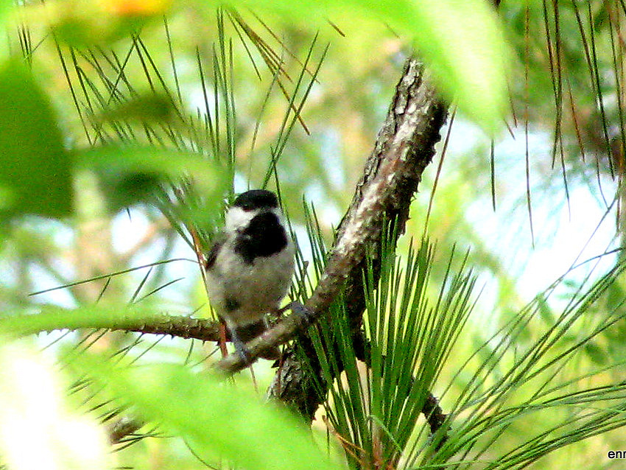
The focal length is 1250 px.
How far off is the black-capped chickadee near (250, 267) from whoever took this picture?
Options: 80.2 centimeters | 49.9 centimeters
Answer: 80.2 centimeters
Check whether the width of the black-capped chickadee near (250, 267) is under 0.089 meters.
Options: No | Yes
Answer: Yes
